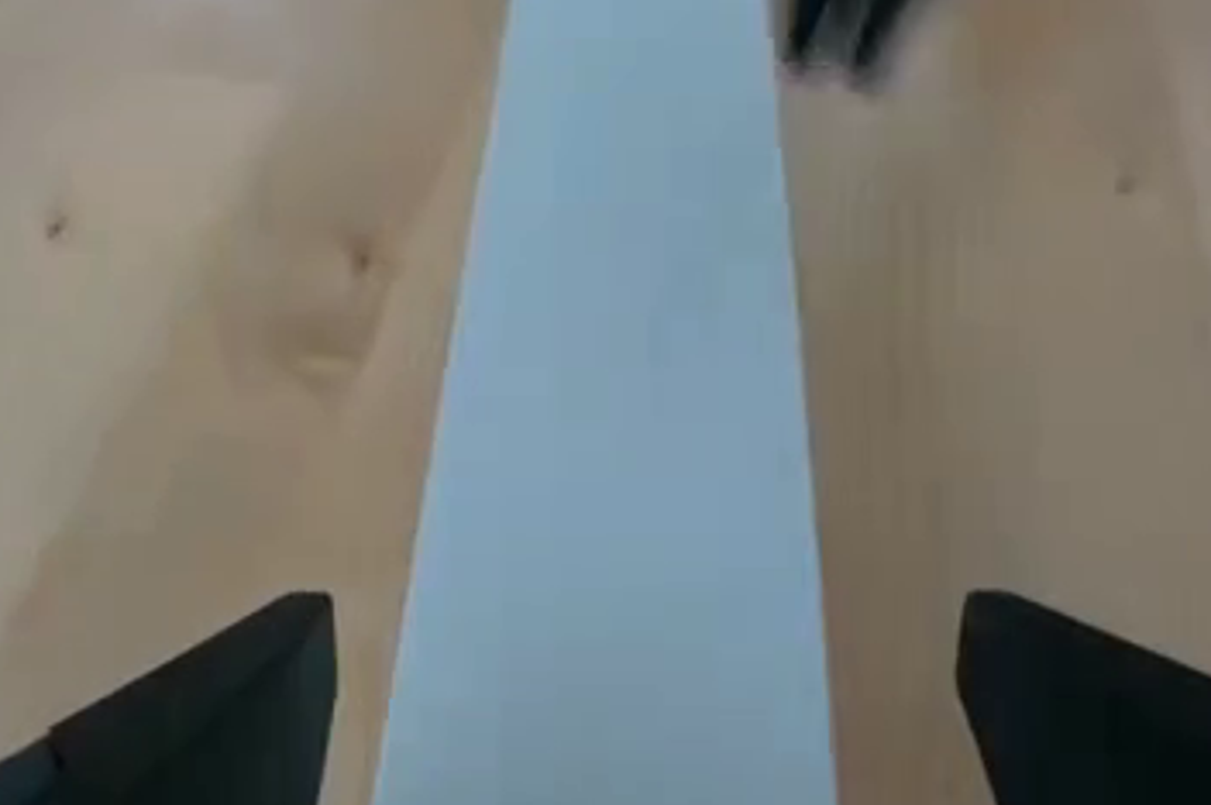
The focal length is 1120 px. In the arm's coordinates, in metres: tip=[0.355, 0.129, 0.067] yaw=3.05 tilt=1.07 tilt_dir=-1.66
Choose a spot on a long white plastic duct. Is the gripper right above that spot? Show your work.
Long white plastic duct: at (624, 473)
Where the gripper would land: (660, 695)
Gap right in the picture ≈ -0.002 m
Gap up in the picture ≈ 0.027 m
Picture right, in the arm's axes = (cos(yaw), sin(yaw)) = (cos(3.05), sin(3.05)) = (-0.996, 0.091)
Picture up, in the arm's axes = (-sin(yaw), cos(yaw)) = (-0.091, -0.996)
Move = gap right × picture right + gap up × picture up = -0.002 × (-0.996, 0.091) + 0.027 × (-0.091, -0.996) = (0.000, -0.027) m
New position = tip + move = (0.355, 0.129) + (0.000, -0.027) = (0.355, 0.102) m
Distance to move = √(0.000² + (-0.027)²) = 0.027 m
Lined up (within 0.02 m)? 0.027 ≥ 0.02, so no
